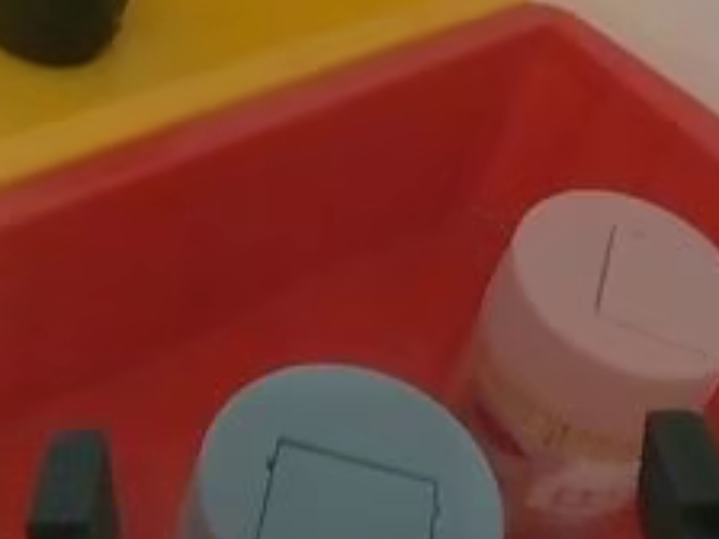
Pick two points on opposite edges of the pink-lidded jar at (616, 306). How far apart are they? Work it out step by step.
True size ≈ 5.8 cm
Edge pixels: (521, 456), (675, 216)
Size in pixels = sqrt((675 - 521)^2 + (456 - 216)^2) = 285 px
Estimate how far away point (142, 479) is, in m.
0.278
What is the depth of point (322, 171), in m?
0.300
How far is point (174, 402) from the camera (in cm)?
29.4
